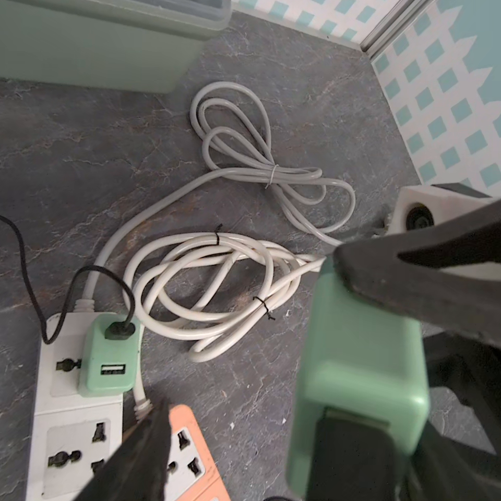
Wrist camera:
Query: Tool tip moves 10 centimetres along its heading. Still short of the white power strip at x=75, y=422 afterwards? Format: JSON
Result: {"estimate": false}
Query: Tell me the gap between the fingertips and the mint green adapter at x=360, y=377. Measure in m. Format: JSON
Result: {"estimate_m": 0.035}
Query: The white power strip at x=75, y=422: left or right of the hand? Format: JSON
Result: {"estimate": "left"}
